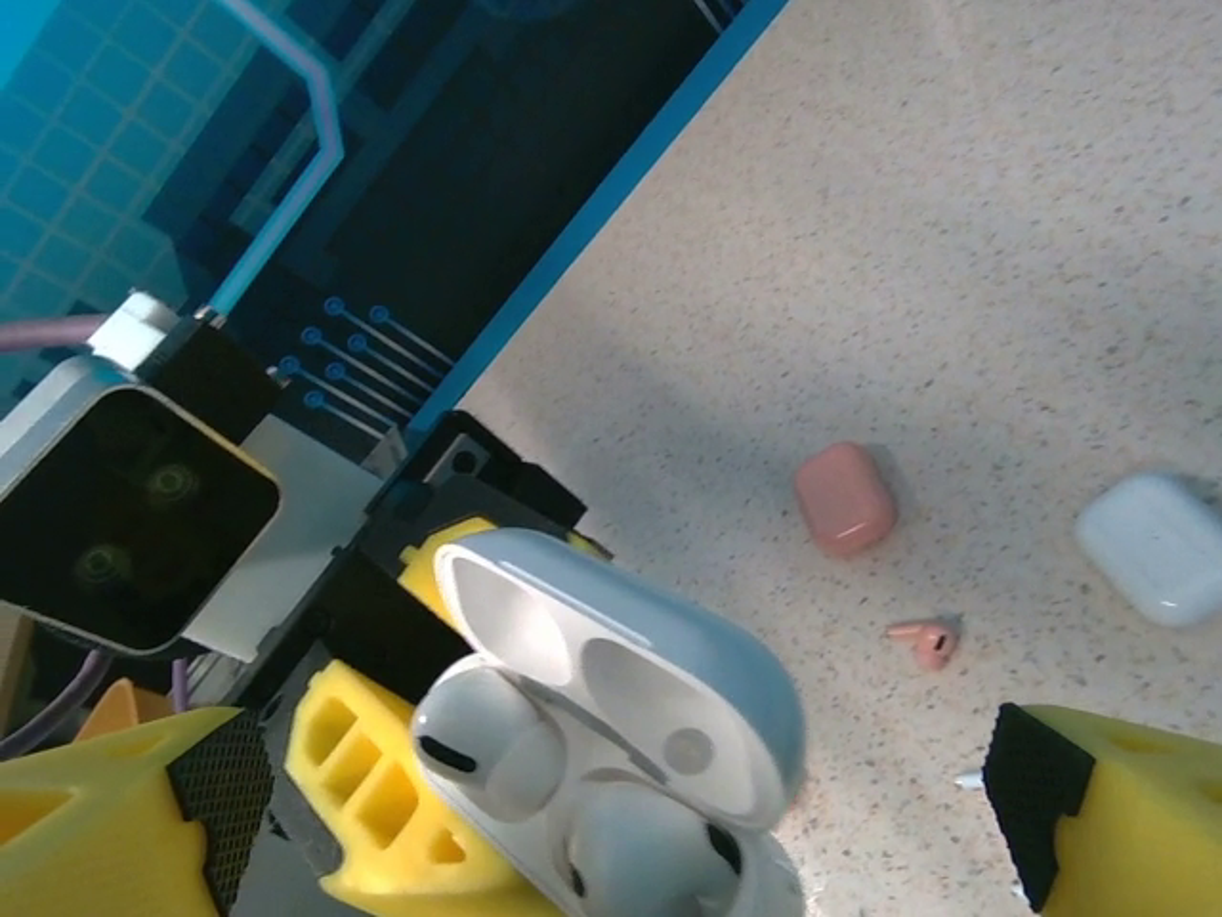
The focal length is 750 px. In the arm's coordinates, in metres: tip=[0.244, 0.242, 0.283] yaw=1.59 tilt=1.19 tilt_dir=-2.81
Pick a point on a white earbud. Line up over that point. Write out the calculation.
White earbud: at (482, 736)
Spot straight below the gripper: (646, 751)
Offset right in the image: about -0.020 m
Offset up in the image: about 0.003 m
Image right, in the arm's axes = (cos(yaw), sin(yaw)) = (cos(1.59), sin(1.59)) = (-0.019, 1.000)
Image up, in the arm's axes = (-sin(yaw), cos(yaw)) = (-1.000, -0.019)
Move = offset right * image right + offset up * image up = -0.020 * (-0.019, 1.000) + 0.003 * (-1.000, -0.019) = (-0.003, -0.020) m
New position = tip + move = (0.244, 0.242) + (-0.003, -0.020) = (0.241, 0.222) m
Length of the move = sqrt((-0.003)^2 + (-0.020)^2) = 0.02022 m
Lined up before moving (within 0.02 m)? 0.02022 >= 0.02, so no
